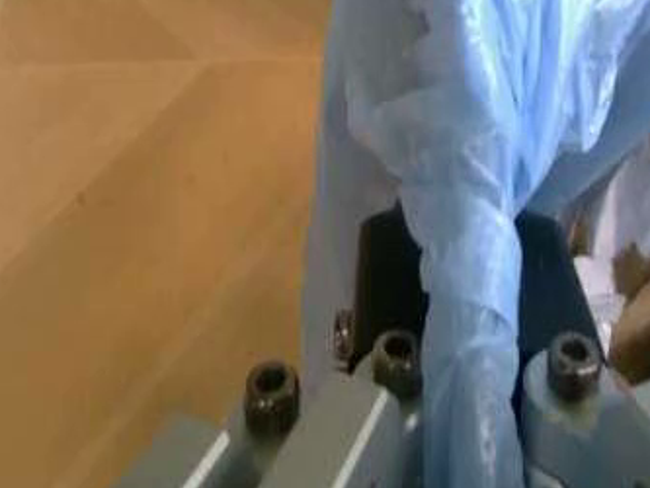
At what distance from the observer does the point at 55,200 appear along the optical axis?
0.570m

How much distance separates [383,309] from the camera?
10.6cm

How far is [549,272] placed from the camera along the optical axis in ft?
0.355

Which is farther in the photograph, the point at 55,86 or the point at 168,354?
the point at 55,86

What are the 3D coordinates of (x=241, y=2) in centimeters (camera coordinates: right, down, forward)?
(-8.5, -18.9, 66.6)

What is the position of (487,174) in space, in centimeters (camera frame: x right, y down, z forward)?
(2.4, -0.8, 9.1)

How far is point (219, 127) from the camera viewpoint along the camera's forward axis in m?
0.606

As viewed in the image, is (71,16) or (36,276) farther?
(71,16)

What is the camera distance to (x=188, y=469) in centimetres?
8.2

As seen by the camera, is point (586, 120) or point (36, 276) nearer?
point (586, 120)

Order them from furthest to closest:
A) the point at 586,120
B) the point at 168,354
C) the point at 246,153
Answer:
the point at 246,153 > the point at 168,354 > the point at 586,120

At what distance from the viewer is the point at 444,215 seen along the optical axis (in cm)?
9.2

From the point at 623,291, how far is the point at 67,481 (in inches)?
16.50

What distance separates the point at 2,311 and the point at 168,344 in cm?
13.0

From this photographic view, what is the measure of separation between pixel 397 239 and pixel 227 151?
49.4cm

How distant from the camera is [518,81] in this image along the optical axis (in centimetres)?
9.5

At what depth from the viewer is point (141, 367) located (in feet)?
1.696

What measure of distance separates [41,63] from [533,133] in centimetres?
61.3

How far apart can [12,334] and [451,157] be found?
506 mm

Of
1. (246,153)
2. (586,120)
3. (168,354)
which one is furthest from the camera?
(246,153)

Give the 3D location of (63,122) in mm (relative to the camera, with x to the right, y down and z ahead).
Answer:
(-234, -84, 601)

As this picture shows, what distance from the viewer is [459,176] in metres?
0.092

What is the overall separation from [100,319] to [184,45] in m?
0.225
